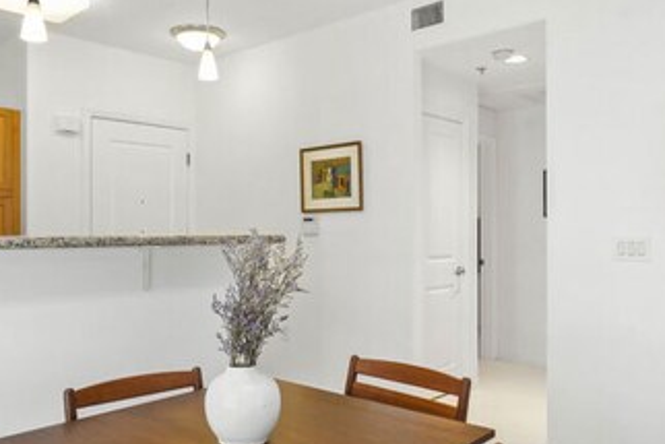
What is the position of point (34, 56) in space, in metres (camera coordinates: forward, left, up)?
(4.50, 2.22, 1.23)

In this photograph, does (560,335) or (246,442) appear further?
(560,335)

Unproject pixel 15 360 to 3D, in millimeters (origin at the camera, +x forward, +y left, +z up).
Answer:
(2164, 1146, -502)

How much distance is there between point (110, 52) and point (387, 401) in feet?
13.5

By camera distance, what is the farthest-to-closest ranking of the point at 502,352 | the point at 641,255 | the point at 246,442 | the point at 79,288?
the point at 502,352 → the point at 641,255 → the point at 79,288 → the point at 246,442

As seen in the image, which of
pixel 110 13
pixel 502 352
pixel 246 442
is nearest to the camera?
pixel 246 442

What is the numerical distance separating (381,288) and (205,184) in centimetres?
215

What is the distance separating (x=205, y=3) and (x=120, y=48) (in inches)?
51.3

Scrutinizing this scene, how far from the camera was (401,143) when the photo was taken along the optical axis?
158 inches

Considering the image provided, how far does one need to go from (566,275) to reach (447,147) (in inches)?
63.5

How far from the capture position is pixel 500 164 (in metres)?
5.91

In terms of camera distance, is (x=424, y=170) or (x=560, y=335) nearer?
(x=560, y=335)

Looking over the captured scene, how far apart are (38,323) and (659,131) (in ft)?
9.70

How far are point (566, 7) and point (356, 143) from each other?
62.3 inches

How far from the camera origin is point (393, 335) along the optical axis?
13.3 feet

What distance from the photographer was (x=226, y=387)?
1.44 metres

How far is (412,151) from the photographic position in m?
3.97

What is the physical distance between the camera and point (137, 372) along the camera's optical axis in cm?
253

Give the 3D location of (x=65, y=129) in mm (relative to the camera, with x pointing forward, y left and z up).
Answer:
(4650, 2061, 712)

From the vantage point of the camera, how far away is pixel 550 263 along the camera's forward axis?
341 centimetres

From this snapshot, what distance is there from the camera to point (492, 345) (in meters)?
5.90

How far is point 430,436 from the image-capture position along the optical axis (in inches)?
61.1
